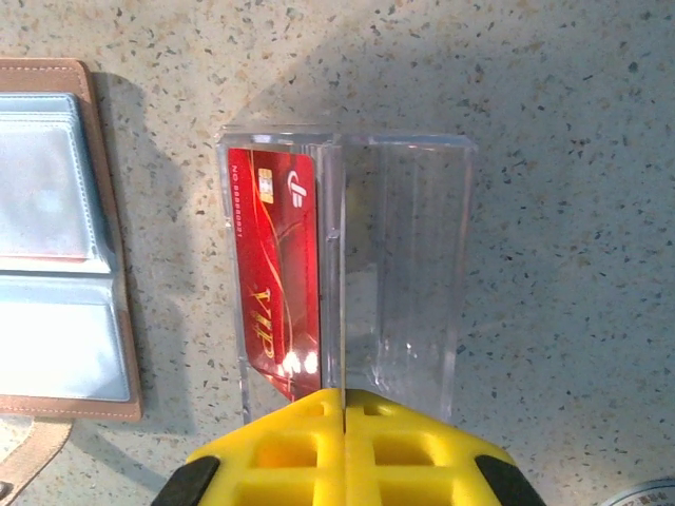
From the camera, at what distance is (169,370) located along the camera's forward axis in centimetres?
19.5

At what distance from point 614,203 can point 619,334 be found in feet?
0.186

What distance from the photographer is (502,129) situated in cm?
14.9

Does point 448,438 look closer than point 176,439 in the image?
Yes

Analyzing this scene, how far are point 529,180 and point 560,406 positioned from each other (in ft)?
0.342

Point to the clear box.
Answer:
(401, 273)

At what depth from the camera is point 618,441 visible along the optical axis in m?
0.188

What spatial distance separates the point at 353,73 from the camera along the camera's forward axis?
147 millimetres

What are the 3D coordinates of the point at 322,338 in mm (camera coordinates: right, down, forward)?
(-5, 25, 126)

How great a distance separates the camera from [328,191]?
0.366 feet

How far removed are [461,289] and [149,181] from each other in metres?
0.135

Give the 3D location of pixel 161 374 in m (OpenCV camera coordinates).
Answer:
(-0.085, 0.056, 0.196)

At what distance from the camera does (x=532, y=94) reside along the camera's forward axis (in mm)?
145

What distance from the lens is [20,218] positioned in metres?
0.163

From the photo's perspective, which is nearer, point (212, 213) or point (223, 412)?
point (212, 213)

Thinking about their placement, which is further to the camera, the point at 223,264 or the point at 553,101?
the point at 223,264

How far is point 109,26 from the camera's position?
0.489ft

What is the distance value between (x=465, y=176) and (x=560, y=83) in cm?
4.4
